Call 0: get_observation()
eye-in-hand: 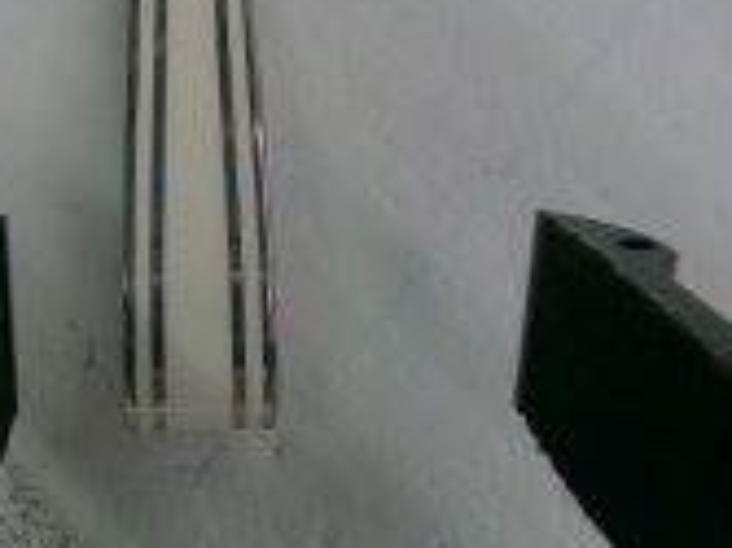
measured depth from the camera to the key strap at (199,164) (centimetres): 10.9
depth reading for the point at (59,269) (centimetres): 12.3
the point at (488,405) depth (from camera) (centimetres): 13.2
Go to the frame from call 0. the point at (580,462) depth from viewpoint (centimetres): 9.5
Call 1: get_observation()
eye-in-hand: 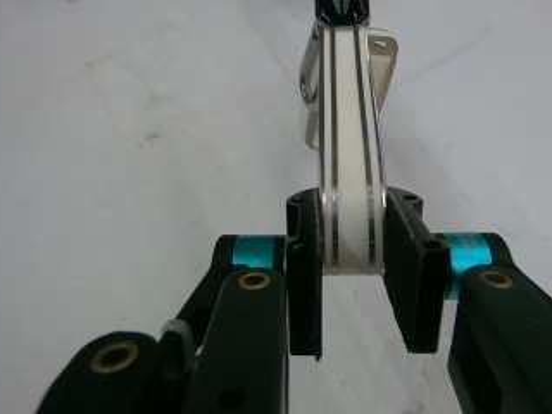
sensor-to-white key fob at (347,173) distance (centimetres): 8.6
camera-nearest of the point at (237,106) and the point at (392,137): point at (392,137)
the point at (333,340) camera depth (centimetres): 17.5
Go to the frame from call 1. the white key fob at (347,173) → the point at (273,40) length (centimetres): 21.6
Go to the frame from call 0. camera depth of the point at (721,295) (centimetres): 13.9
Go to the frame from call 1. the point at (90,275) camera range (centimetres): 21.9
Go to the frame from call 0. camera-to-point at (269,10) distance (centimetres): 13.0
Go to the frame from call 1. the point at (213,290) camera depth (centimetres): 7.2
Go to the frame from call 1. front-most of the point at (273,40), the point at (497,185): point at (497,185)
